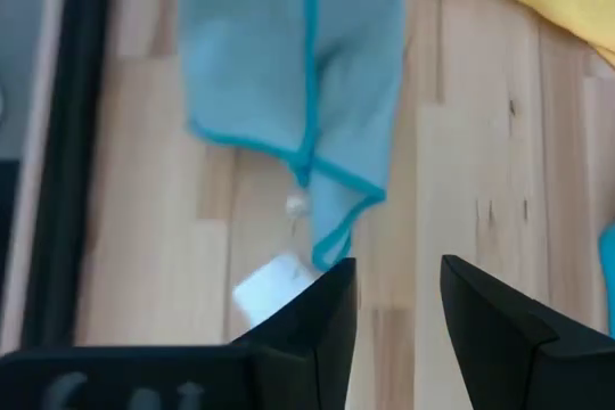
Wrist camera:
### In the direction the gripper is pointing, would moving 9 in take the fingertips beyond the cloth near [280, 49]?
Yes

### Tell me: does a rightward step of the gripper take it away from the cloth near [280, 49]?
Yes

